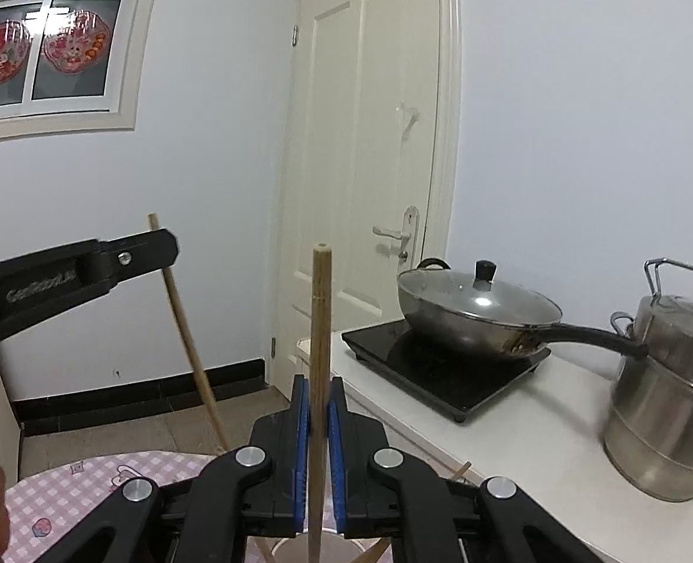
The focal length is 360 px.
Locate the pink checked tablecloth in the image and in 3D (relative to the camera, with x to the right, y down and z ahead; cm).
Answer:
[81,496], at (-32.3, 26.6, 30.2)

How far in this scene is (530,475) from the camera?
37.1cm

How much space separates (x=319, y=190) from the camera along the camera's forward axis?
1.41 m

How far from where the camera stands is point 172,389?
5.234 feet

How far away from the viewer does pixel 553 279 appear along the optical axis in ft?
2.45

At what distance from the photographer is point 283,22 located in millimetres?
1446

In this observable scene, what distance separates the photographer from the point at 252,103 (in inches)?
58.81

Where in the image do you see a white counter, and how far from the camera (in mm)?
(552,478), 362 mm

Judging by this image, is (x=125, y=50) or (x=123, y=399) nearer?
(x=125, y=50)

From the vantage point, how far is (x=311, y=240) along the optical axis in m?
1.48

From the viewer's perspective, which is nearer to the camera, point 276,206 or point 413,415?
point 413,415

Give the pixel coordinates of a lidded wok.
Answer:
(476, 308)

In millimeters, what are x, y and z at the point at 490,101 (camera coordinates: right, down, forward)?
(380, -463, 808)

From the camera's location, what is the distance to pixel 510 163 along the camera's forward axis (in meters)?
0.80

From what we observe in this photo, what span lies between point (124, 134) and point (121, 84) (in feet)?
0.76

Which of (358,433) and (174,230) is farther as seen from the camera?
(174,230)

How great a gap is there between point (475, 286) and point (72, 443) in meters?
1.62

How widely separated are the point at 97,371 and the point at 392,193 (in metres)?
1.47

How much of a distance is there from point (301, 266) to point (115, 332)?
35.16 inches

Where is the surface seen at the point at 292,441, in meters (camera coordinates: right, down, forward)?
(-0.013, 0.039, 0.083)
